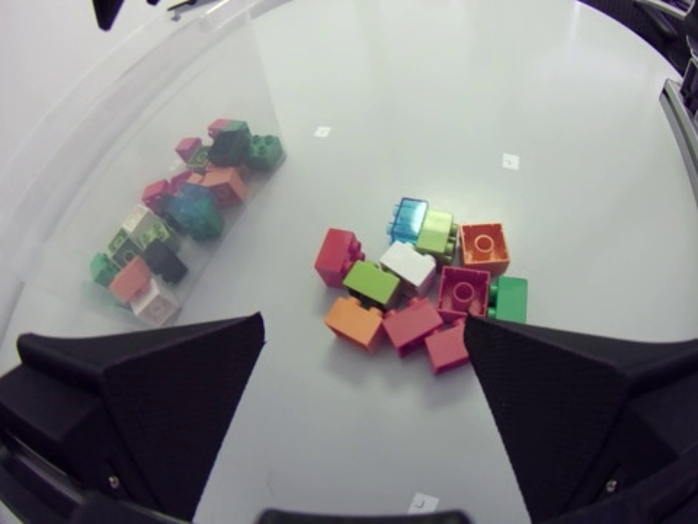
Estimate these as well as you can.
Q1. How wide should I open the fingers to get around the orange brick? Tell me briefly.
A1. The orange brick: about 0.8 in.

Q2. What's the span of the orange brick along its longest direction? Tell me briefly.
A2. I'd say 1.3 in.

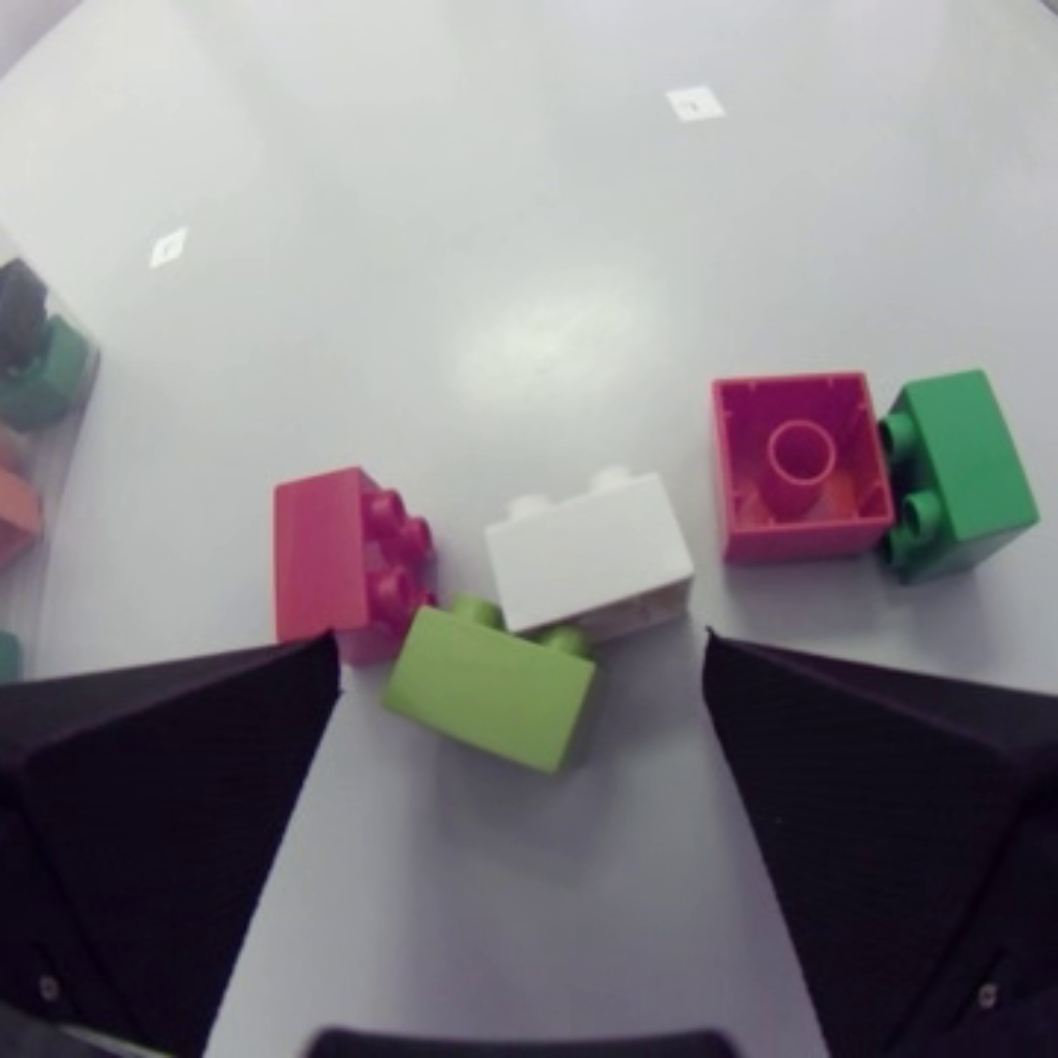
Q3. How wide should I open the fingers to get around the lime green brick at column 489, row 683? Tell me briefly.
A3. The lime green brick at column 489, row 683: about 0.8 in.

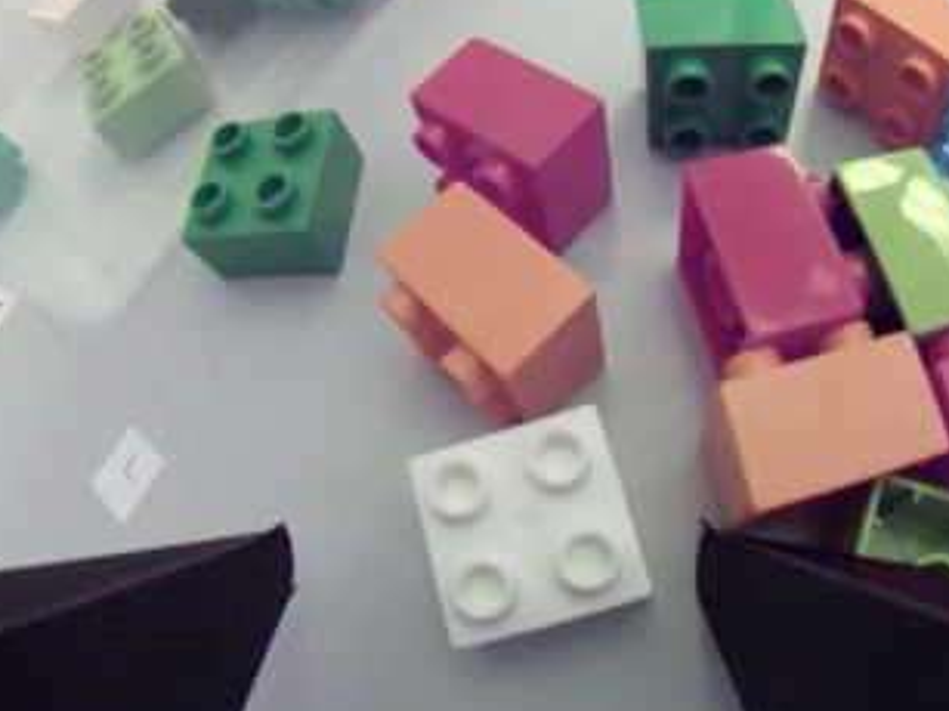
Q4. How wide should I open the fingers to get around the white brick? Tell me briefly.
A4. The white brick: about 1.2 in.

